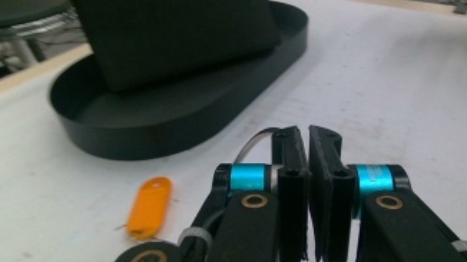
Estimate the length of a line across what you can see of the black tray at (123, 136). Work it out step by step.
Real size ≈ 22.6 cm
Edge pixels: (63, 124), (299, 55)
Size in the image = √((299 - 63)² + (124 - 55)²) = 246 px
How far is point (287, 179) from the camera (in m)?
0.080
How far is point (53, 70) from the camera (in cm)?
33.5
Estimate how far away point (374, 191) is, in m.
0.081
